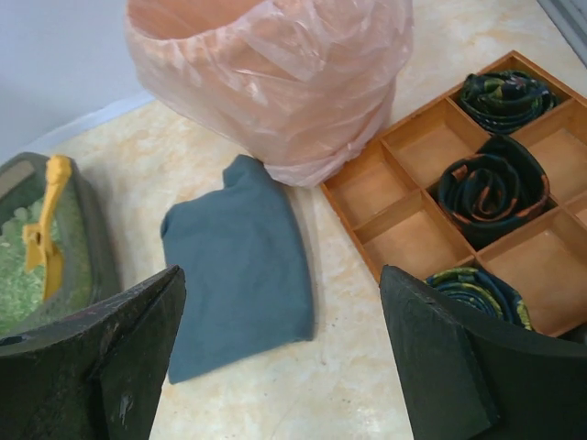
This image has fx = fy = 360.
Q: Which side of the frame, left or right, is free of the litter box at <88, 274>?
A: right
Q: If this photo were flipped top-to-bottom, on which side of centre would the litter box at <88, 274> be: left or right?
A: left
